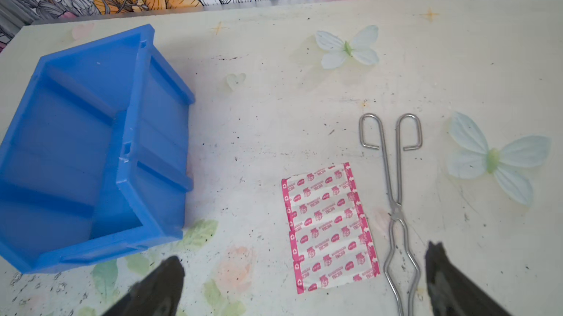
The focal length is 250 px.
The estimated width of the pink-printed packet is eighty-seven millimetres.
The distance between the lens and the pink-printed packet is two hundred sixty-two millimetres.
